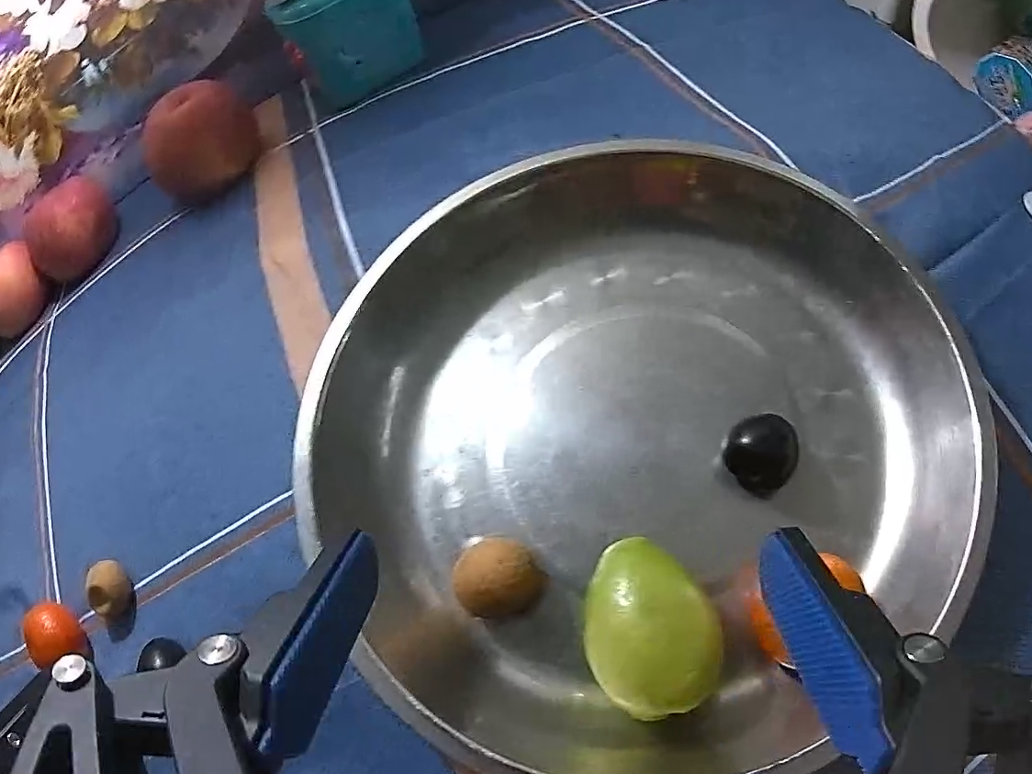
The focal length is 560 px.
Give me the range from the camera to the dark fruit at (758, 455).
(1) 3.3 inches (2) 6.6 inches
2
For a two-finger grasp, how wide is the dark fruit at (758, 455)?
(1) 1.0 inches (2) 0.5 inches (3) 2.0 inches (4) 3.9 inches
1
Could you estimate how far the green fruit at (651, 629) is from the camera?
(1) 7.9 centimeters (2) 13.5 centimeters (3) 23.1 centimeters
2
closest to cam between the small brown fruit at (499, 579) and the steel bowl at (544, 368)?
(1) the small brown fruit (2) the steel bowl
1
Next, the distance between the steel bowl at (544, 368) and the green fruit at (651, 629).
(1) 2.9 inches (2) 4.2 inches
2
